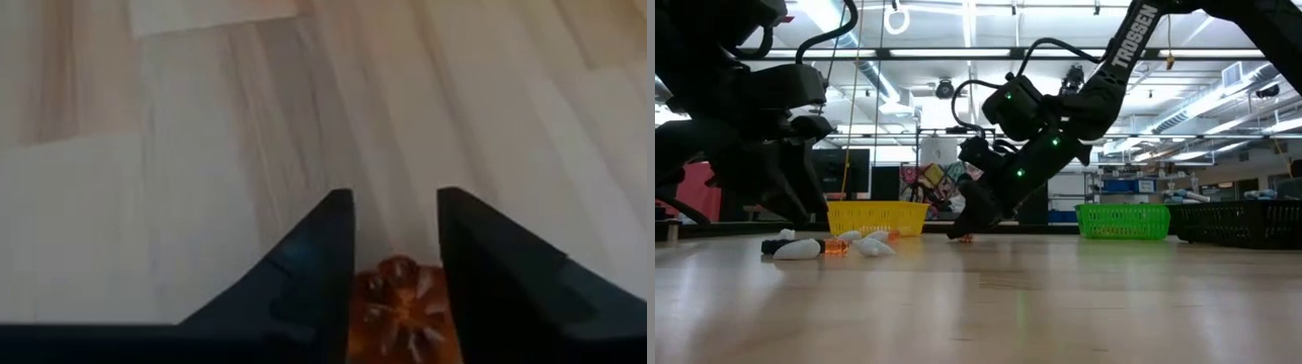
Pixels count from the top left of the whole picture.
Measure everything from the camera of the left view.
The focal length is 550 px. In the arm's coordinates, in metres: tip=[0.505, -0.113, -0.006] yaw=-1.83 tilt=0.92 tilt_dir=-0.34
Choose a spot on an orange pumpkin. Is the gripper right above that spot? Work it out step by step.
Orange pumpkin: pixel (398, 317)
Where the gripper would land: (393, 210)
Gap right in the image ≈ -0.002 m
Gap up in the image ≈ -0.021 m
Image right, in the arm's axes = (cos(yaw), sin(yaw)) = (cos(-1.83), sin(-1.83)) = (-0.256, -0.967)
Image up, in the arm's axes = (-sin(yaw), cos(yaw)) = (0.967, -0.256)
Move = gap right × image right + gap up × image up = -0.002 × (-0.256, -0.967) + (-0.021) × (0.967, -0.256) = (-0.020, 0.007) m
Target = tip + move = (0.505, -0.113) + (-0.020, 0.007) = (0.485, -0.106) m
Length of the move = √((-0.020)² + 0.007²) = 0.021 m
Lined up (within 0.02 m)? 0.021 ≥ 0.02, so no
